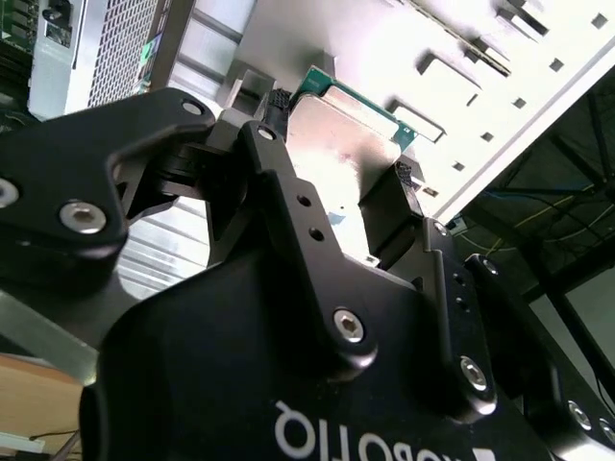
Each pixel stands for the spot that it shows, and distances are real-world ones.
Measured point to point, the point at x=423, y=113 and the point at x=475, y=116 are 2.1 inches apart.
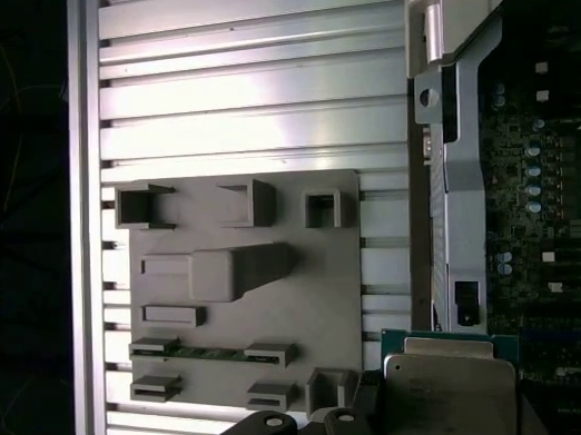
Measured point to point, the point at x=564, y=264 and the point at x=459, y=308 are 6.7 inches apart.
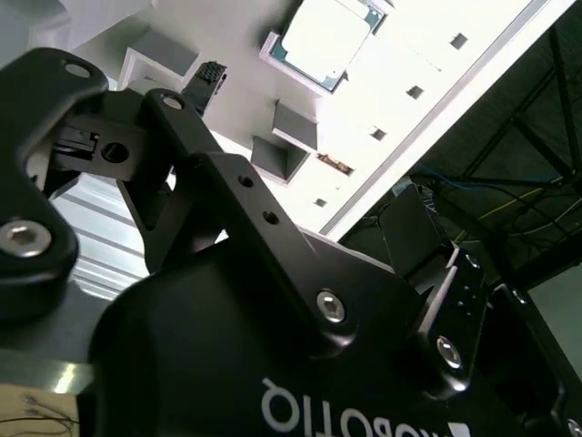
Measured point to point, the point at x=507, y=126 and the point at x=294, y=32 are 44.1 inches apart.
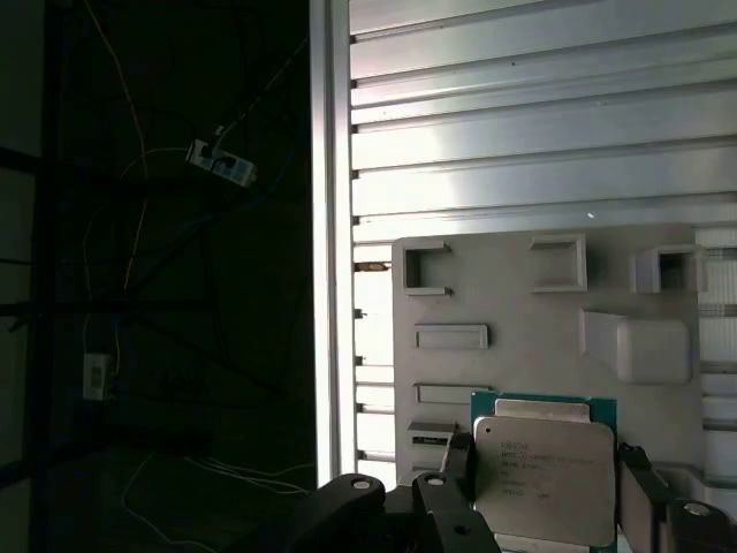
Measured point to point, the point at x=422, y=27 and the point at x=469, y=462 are 14.2 inches apart.
